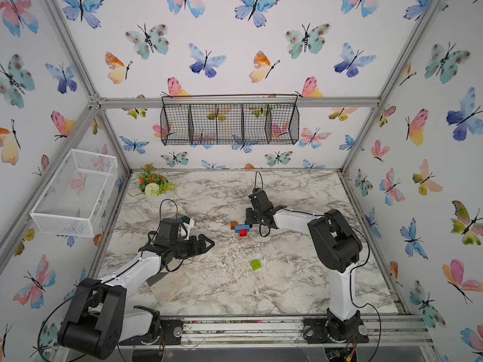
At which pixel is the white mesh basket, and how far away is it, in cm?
(78, 189), 88.8 cm
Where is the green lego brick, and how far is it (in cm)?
(256, 265), 89.1 cm
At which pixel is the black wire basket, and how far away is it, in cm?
(197, 119), 99.9 cm
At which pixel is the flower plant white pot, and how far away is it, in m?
(156, 188), 0.940 m
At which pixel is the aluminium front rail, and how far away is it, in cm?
(399, 331), 76.6 cm
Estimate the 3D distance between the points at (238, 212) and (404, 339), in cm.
73.1
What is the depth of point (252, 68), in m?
0.87
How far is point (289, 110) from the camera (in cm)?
95.9
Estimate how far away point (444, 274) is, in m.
0.69
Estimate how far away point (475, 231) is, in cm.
60.5
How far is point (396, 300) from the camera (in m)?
0.84
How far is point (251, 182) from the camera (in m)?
1.19
